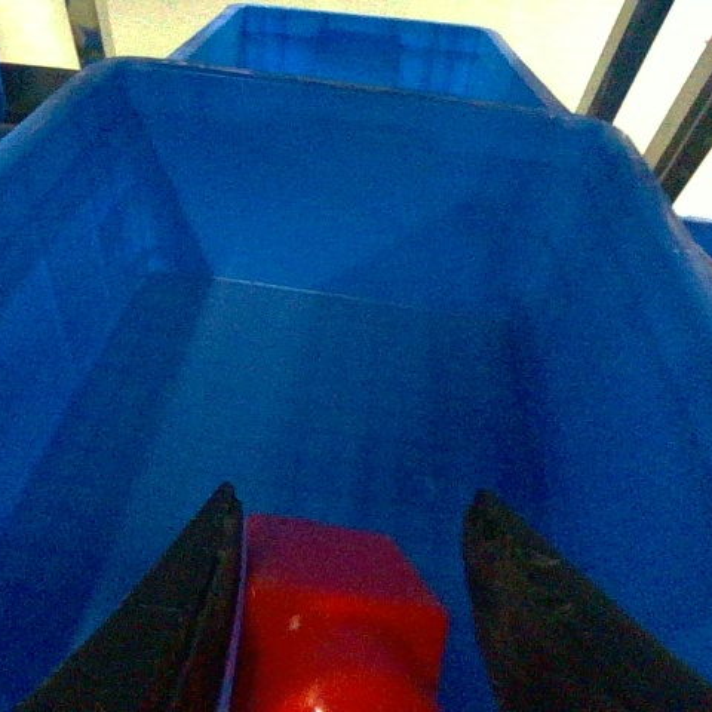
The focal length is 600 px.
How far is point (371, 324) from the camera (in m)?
0.449
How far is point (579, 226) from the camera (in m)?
0.358
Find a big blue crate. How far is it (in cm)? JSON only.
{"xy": [34, 297], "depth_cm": 29.7}
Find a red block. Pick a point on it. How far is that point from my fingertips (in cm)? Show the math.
Where the fingertips would meet: at (344, 505), depth ≈ 10.1 cm
Red block: at (338, 614), depth ≈ 8.2 cm
Forward = object depth − fingertip depth = 8.2 − 10.1 = -1.9 cm
Right of the fingertips ≈ -0.2 cm
Down from the fingertips ≈ 1.1 cm
Straight-line distance = √(forward² + right² + down²) = √((-1.9)² + (-0.2)² + 1.1²) = 2.2 cm
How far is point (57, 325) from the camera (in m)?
0.325
